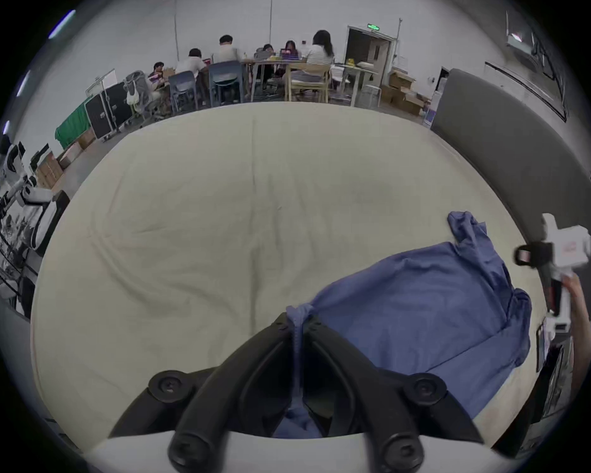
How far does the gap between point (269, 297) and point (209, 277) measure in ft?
0.288

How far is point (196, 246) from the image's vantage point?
0.825 feet

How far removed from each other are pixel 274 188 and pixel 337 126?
42.9 centimetres

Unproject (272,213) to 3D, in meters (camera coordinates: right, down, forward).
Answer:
(-0.038, -0.038, 0.295)

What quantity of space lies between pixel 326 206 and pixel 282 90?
393.0cm

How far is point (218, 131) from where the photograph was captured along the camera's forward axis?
508 mm

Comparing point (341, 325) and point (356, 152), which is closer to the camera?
point (341, 325)

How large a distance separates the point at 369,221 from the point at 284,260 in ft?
0.542

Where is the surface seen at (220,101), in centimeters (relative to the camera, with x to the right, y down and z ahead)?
(-129.5, -233.1, 234.8)

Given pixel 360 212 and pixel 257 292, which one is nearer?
pixel 257 292

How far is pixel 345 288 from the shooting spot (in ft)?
0.601

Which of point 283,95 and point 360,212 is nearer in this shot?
point 360,212

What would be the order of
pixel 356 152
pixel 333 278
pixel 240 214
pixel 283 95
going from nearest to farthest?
1. pixel 333 278
2. pixel 240 214
3. pixel 356 152
4. pixel 283 95

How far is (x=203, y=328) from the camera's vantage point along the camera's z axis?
0.184m

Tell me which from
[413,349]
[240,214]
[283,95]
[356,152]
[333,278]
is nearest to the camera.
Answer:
[413,349]

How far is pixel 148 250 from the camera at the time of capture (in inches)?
9.42

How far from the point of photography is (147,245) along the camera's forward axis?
0.803 feet

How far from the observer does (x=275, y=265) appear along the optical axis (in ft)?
0.792

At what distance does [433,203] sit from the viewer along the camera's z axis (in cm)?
34.8

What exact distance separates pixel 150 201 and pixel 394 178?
57.4 cm

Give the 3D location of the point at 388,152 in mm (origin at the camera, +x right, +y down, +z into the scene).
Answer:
(291, -264, 473)

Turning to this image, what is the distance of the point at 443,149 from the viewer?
61.2 cm

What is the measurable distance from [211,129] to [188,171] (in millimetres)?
272
